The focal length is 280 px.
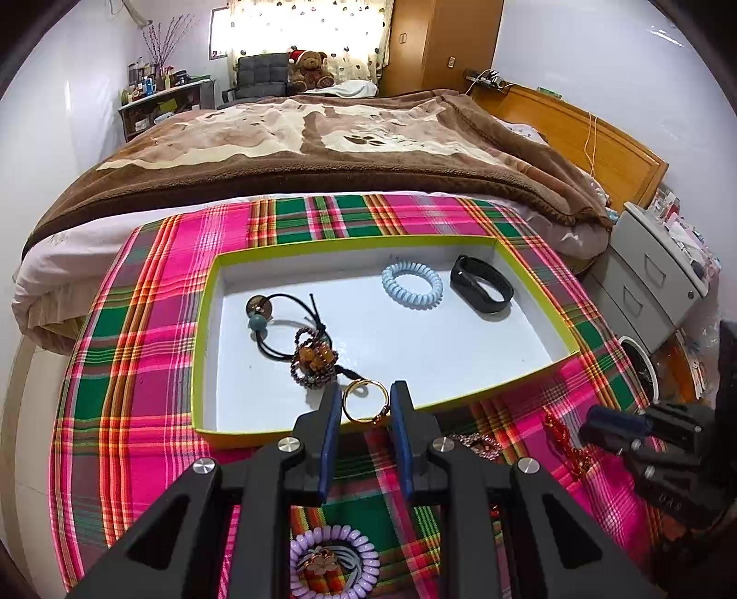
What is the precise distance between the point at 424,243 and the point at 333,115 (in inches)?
45.22

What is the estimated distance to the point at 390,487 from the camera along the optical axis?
14.4 centimetres

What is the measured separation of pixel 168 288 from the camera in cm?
22.1

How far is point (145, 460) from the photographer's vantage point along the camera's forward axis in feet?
0.411

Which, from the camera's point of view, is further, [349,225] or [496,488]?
[349,225]

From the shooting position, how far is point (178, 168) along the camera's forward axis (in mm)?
499

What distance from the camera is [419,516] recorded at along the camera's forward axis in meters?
0.133

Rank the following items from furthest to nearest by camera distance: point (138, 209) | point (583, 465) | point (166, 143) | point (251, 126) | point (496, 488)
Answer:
point (251, 126) > point (166, 143) > point (138, 209) > point (583, 465) > point (496, 488)

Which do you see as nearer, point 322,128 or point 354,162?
point 354,162

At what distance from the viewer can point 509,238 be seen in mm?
331

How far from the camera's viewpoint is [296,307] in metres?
0.220

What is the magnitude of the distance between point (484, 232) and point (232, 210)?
31.7cm

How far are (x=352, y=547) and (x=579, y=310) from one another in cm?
32.6

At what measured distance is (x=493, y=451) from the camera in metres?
0.160

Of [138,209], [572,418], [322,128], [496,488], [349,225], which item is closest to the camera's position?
[496,488]

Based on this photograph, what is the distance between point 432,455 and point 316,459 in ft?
0.111

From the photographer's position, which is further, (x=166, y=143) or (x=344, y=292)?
(x=166, y=143)

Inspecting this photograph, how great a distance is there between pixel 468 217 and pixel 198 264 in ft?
1.097

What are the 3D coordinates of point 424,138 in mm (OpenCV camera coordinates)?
(226, -670, 898)

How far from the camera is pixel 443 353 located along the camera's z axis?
20.7 centimetres

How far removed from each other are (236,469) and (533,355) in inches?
9.31

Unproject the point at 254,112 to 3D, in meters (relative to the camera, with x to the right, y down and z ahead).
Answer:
(-0.498, -0.936, 0.975)

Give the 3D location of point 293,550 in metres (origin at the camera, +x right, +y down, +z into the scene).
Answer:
(-0.036, 0.120, 0.106)
